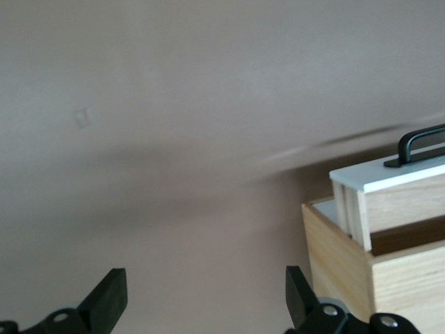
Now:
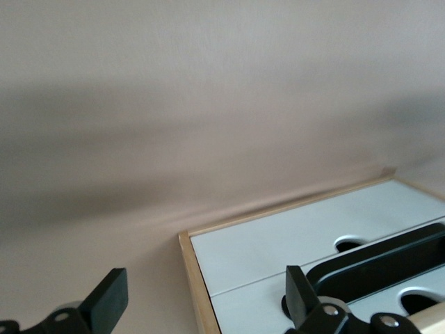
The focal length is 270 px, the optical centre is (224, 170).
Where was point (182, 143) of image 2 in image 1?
[308, 136]
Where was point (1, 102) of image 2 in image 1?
[211, 112]
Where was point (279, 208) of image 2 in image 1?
hidden
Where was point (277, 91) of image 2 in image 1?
[373, 98]
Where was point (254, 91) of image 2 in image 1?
[357, 99]
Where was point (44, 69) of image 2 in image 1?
[235, 92]
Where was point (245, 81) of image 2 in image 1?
[350, 93]
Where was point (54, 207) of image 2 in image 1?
[228, 177]
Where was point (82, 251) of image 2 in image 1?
[239, 210]
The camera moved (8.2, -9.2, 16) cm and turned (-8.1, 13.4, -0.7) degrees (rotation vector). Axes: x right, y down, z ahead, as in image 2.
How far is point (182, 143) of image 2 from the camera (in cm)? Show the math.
Same point in image 1: (308, 136)
Lens distortion: small
Without the rotation = (308, 136) rotated by (8.1, -13.4, 0.7) degrees = (244, 99)
Disparity in x = 244 - 182 = 62 px
Pixels from centre = 244 - 224 = 20 px
Depth = (focal length · move right - pixels from centre · move ahead) / disparity = (270 · 8.2 - 20 · 16) / 62 = (2214 - 320) / 62 = 1894 / 62 = 30.5 cm
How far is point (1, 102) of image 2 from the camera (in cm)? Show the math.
Same point in image 1: (211, 112)
Lens distortion: small
Without the rotation = (211, 112) rotated by (8.1, -13.4, 0.7) degrees = (145, 66)
Disparity in x = 145 - 1 = 144 px
Pixels from centre = 145 - 224 = -79 px
Depth = (focal length · move right - pixels from centre · move ahead) / disparity = (270 · 8.2 - (-79) · 16) / 144 = (2214 - (-1264)) / 144 = 3478 / 144 = 24.2 cm
